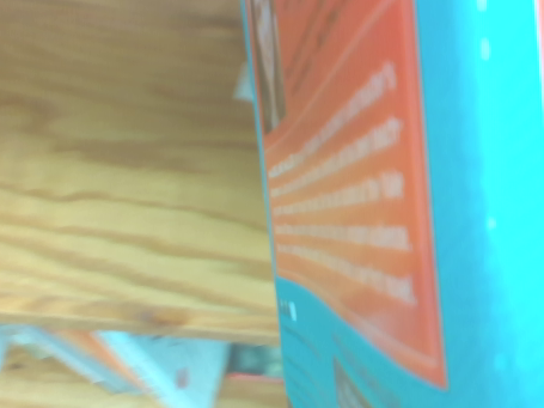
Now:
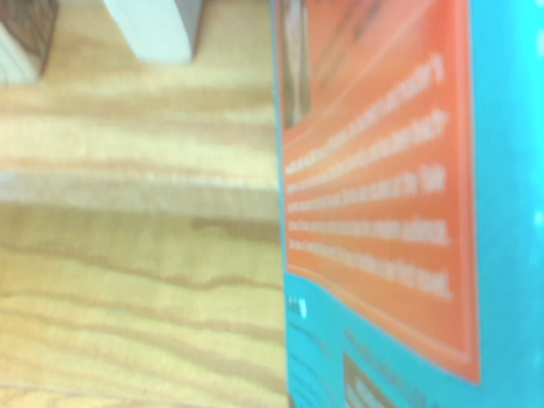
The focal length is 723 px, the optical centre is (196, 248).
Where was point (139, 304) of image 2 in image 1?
[1, 211]
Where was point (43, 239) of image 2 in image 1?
out of view
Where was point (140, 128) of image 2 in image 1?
out of view
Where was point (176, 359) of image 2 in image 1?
[38, 258]
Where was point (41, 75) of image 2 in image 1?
out of view
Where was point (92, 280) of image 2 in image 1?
out of view
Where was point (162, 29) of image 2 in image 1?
out of view
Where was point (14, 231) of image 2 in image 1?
out of view
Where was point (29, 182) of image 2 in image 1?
out of view
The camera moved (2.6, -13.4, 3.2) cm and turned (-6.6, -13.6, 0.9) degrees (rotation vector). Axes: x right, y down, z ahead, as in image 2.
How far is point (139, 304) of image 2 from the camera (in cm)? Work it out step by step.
In image 1: (1, 211)
Lens distortion: small
Corrected for the turn = (1, 211) rotated by (6.6, 13.6, -0.9) degrees = (175, 131)
Shift in y = 131 - 304 = -173 px
Pixels from centre = 131 - 248 = -117 px
Depth = (focal length · move down - pixels from centre · move ahead) / shift = (723 · (-13.4) - (-117) · 3.2) / (-173) = (-9688.2 - (-374.4)) / (-173) = -9313.8 / (-173) = 53.8 cm
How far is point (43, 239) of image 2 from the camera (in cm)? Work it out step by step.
In image 1: out of view, so can't triangulate
Depth ≈ 56.9 cm
